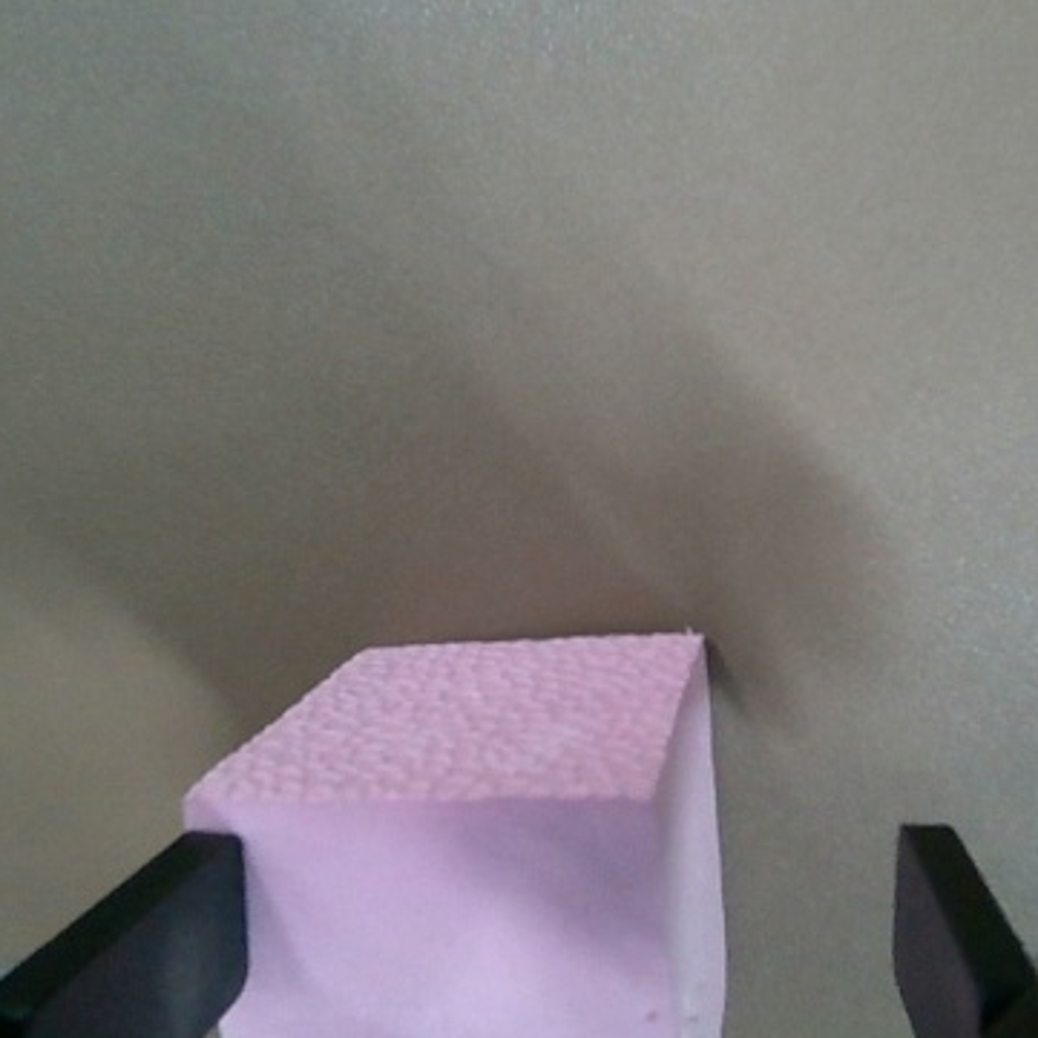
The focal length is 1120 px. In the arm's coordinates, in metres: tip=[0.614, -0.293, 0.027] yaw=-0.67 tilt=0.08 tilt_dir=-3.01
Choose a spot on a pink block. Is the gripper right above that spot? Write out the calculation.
Pink block: pixel (475, 823)
Where the gripper would land: (571, 882)
Offset right in the image ≈ -0.008 m
Offset up in the image ≈ 0.023 m
Image right, in the arm's axes = (cos(yaw), sin(yaw)) = (cos(-0.67), sin(-0.67)) = (0.784, -0.621)
Image up, in the arm's axes = (-sin(yaw), cos(yaw)) = (0.621, 0.784)
Move = offset right * image right + offset up * image up = -0.008 * (0.784, -0.621) + 0.023 * (0.621, 0.784) = (0.008, 0.023) m
New position = tip + move = (0.614, -0.293) + (0.008, 0.023) = (0.622, -0.270) m
Distance to move = sqrt(0.008^2 + 0.023^2) = 0.024 m
Lined up (within 0.02 m)? 0.024 >= 0.02, so no
